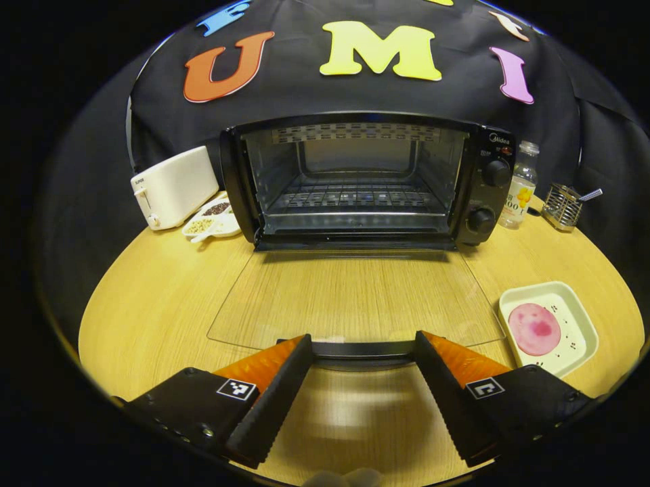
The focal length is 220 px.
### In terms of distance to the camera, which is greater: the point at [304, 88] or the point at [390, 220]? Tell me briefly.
I think the point at [304, 88].

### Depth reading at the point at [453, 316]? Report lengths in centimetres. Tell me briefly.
Approximately 17.5 cm.

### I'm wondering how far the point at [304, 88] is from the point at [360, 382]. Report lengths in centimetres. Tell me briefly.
64.0 cm

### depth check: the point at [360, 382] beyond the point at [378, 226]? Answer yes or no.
No.

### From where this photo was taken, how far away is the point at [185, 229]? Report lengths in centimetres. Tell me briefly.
I'd say 34.6 cm.

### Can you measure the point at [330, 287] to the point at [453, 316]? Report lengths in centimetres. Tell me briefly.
I'd say 13.6 cm.

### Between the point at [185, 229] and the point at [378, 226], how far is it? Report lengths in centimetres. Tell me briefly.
It's about 34.1 cm.

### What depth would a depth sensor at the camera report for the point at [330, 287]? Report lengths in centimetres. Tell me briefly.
The depth is 23.4 cm.

